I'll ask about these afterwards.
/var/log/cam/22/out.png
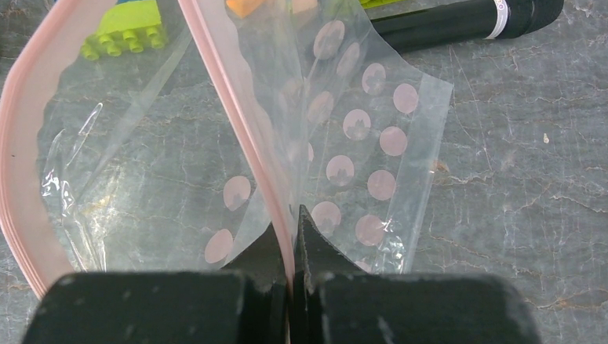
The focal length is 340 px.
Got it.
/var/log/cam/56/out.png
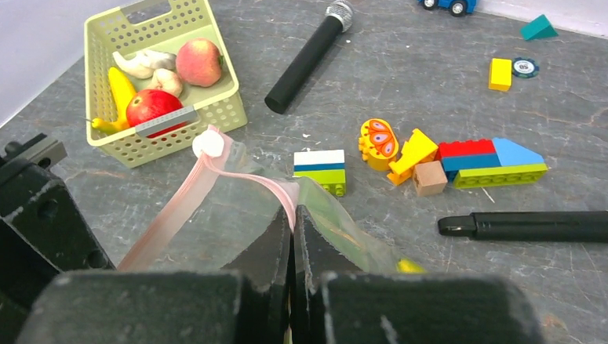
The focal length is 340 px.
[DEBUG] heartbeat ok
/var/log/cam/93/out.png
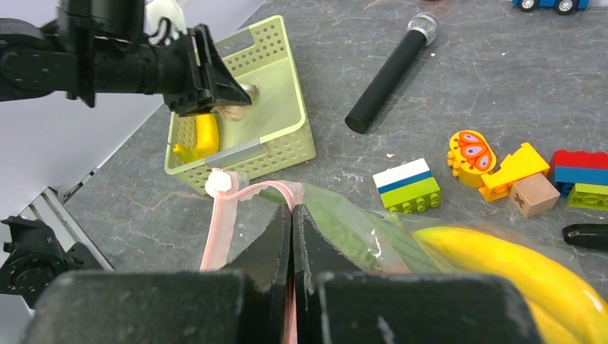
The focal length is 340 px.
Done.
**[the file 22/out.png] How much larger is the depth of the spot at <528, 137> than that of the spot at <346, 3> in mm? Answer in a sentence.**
My estimate is 51 mm.

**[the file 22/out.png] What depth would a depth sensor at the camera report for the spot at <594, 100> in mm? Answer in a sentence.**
I'd say 353 mm.

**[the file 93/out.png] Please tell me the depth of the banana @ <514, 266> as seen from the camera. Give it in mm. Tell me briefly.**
289 mm or so.

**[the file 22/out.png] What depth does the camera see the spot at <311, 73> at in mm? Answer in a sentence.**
I'd say 279 mm.

